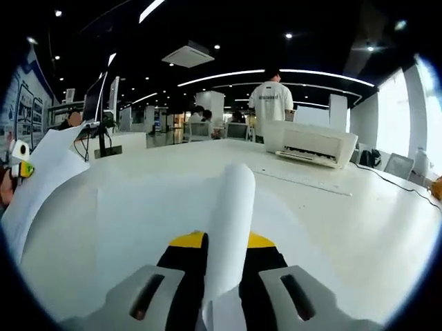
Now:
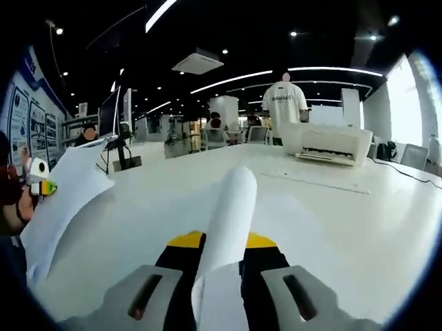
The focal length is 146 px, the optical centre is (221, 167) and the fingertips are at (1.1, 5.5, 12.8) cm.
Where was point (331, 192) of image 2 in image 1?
[314, 192]
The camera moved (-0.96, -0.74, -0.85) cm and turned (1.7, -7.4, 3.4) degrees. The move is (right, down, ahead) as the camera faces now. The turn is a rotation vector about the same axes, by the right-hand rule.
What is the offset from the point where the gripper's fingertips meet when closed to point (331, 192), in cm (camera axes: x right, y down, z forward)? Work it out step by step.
Match in image 1: (314, 192)
Lens distortion: too large to triangulate
Depth ≈ 23.7 cm
Right of the camera ≈ 23.0 cm
Down from the camera ≈ 5.1 cm
Offset = (right, down, depth) - fingertips = (23.0, 5.1, 23.7) - (1.1, 5.5, 12.8) = (21.9, -0.4, 10.9) cm
Between the fingers? no
